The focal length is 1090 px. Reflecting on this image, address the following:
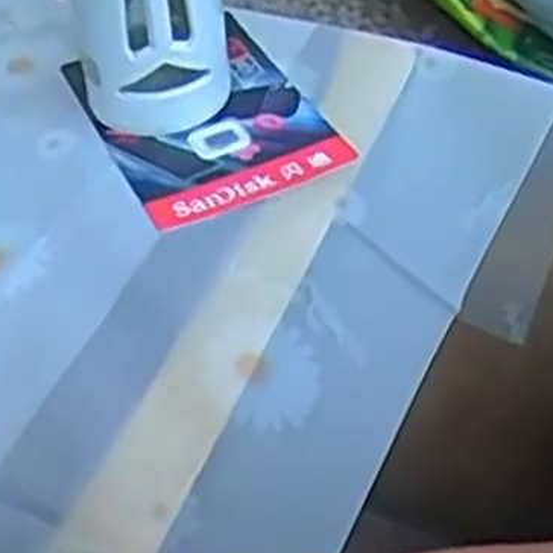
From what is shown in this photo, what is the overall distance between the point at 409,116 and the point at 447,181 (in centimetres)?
4.1

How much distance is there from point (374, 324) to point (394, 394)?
0.031 m

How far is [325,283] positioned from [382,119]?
106mm

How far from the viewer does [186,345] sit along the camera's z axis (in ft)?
1.397

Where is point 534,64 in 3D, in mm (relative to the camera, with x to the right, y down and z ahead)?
(160, -133, 685)

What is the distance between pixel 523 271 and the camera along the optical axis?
681mm

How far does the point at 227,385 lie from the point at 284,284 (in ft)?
0.178

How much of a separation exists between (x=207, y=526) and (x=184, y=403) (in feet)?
0.156

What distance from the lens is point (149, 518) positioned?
0.381 metres

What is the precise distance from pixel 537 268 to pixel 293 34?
22.2cm

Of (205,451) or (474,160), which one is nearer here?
(205,451)

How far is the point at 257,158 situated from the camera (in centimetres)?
50.7

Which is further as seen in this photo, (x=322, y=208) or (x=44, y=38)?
(x=44, y=38)

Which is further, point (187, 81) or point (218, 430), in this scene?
point (187, 81)

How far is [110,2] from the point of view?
1.545ft

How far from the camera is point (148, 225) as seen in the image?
1.550 feet

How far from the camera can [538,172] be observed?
2.162ft

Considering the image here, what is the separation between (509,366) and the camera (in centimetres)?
73.0

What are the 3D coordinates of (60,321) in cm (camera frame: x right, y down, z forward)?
(-8.7, 1.8, 43.6)

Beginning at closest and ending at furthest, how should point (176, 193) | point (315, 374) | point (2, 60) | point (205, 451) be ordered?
point (205, 451), point (315, 374), point (176, 193), point (2, 60)

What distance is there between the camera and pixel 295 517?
39.7 centimetres

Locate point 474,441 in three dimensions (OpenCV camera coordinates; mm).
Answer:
(137, 114, 785)

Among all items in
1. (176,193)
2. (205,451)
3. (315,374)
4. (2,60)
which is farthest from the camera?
(2,60)
